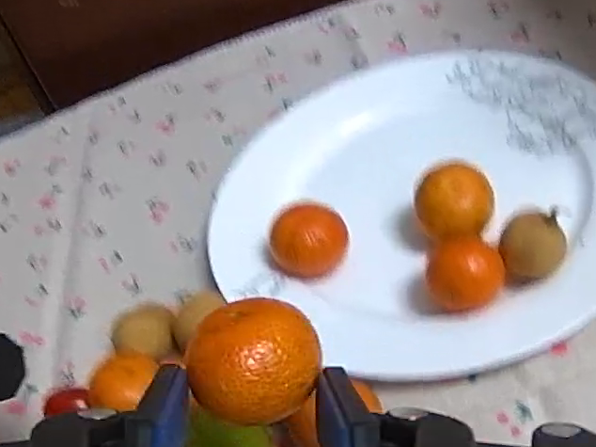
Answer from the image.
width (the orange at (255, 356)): 29 mm
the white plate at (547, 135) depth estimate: 310 mm
